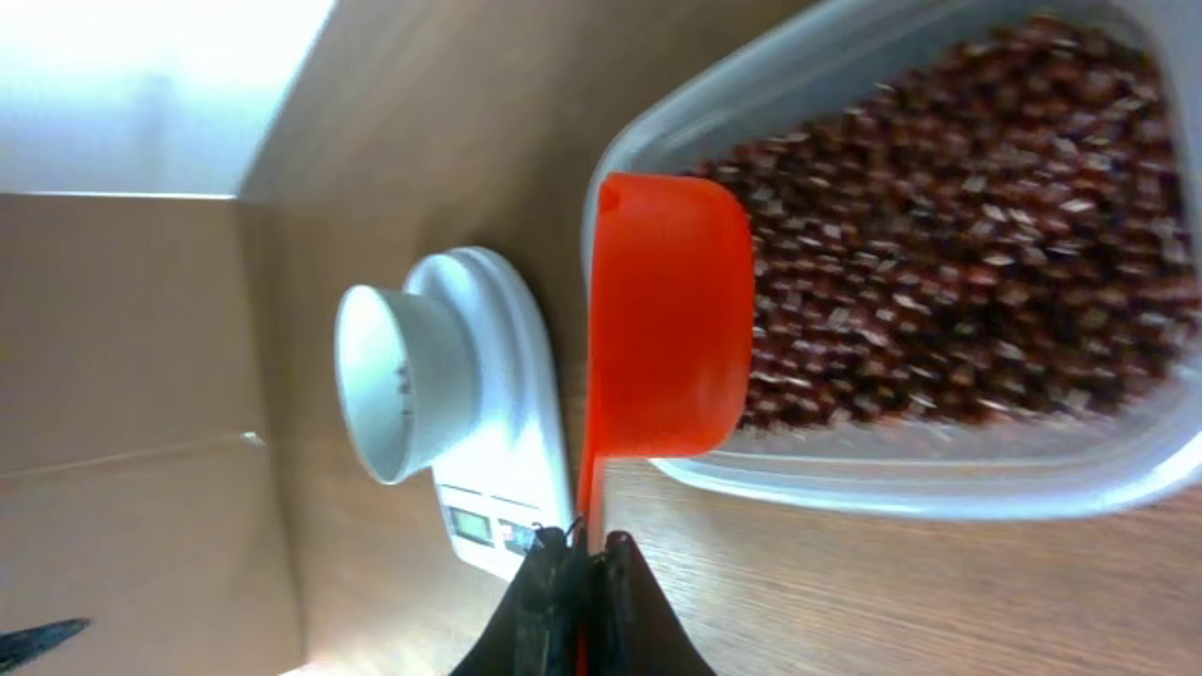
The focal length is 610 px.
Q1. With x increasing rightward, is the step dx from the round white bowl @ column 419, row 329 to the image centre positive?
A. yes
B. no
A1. A

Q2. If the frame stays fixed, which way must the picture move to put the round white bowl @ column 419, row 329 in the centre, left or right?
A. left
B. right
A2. B

